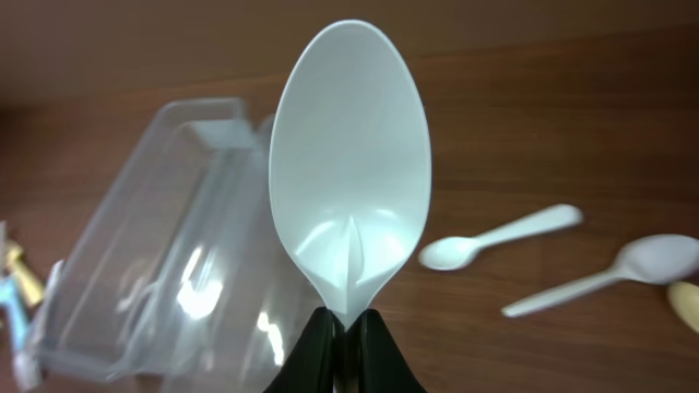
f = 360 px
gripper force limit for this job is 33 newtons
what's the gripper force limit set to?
the gripper force limit is 33 newtons.
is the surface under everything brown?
yes, it's brown
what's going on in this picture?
a black gripper is holding up a white spoon over a brown wooden surface, with a clear plastic container and more spoons lying around.
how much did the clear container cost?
can't tell from the photo
Tell me the distance from the viewpoint to the longer loose white spoon seen at (611,272). Measure in metres.
0.315
What distance is the point at (217,349) from the camera at, in metres?
0.372
What's the length of the vector from the small loose white spoon seen at (499,237) to the longer loose white spoon seen at (611,272), in metres?
0.097
The small loose white spoon seen at (499,237) or the point at (582,54): which one is nearer the camera?
small loose white spoon seen at (499,237)
